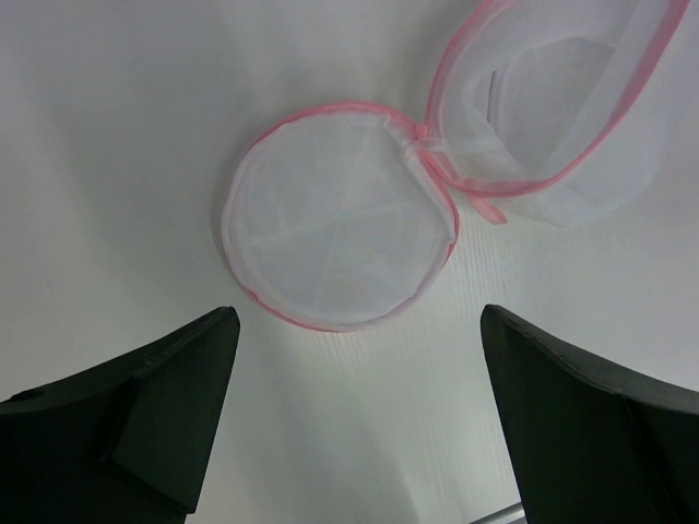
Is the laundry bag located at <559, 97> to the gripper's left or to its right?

right

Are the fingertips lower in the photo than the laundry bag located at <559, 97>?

yes

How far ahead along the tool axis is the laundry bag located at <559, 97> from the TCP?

0.235 meters

